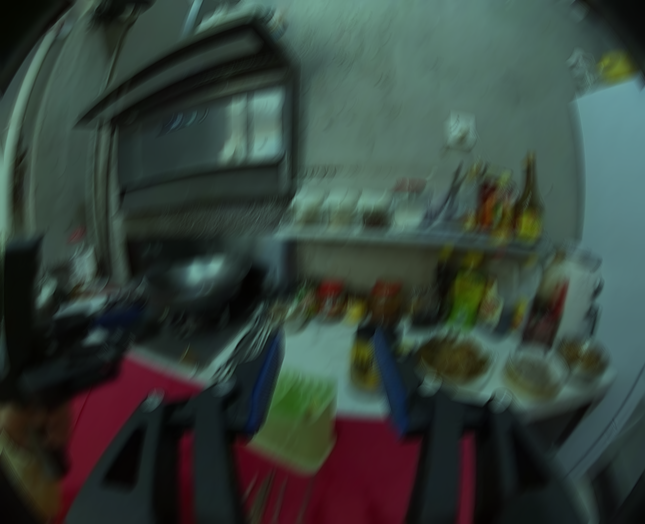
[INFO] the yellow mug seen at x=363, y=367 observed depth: 42.5 cm.
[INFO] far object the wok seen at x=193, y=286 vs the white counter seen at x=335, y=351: The wok.
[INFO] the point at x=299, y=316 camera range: 71.4 cm.
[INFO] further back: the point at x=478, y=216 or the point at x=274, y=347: The point at x=478, y=216.
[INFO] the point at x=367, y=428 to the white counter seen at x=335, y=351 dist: 26.2 cm.
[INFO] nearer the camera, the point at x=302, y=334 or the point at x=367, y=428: The point at x=367, y=428.
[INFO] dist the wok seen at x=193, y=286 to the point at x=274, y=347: 80.3 cm.
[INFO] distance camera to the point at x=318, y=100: 63.7 cm.
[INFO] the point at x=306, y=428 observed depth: 25.5 cm.
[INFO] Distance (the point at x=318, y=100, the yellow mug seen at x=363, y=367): 75.0 cm.
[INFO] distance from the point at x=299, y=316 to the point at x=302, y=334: 5.4 cm.
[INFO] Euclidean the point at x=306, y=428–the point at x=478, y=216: 64.9 cm.
